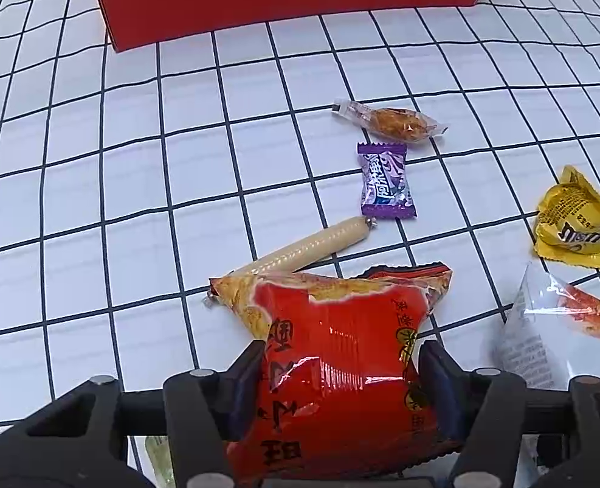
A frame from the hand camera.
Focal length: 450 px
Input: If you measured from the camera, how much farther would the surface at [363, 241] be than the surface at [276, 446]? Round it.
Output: approximately 11 centimeters
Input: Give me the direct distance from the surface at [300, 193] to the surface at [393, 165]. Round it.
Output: approximately 5 centimeters
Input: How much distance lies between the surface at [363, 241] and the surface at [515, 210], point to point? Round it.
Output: approximately 9 centimeters
